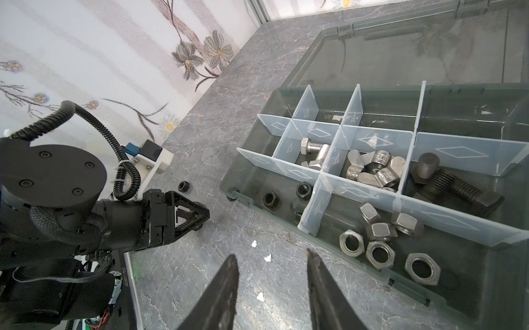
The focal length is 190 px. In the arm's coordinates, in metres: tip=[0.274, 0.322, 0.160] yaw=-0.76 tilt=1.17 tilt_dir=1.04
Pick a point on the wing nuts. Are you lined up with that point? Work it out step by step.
Wing nuts: at (382, 174)
Going straight down, the gripper lands at: (336, 286)
Error right in the image ≈ 0.075 m
Error up in the image ≈ 0.092 m
Image right, in the arm's axes = (cos(yaw), sin(yaw)) = (cos(-0.76), sin(-0.76)) = (0.725, -0.689)
Image up, in the arm's axes = (-sin(yaw), cos(yaw)) = (0.689, 0.725)
Move = error right * image right + error up * image up = 0.075 * (0.725, -0.689) + 0.092 * (0.689, 0.725) = (0.118, 0.015) m
Goal = tip + move = (0.274, 0.322) + (0.118, 0.015) = (0.392, 0.337) m
Length of the move = sqrt(0.118^2 + 0.015^2) = 0.119 m
Lined up (within 0.02 m)? 0.119 >= 0.02, so no
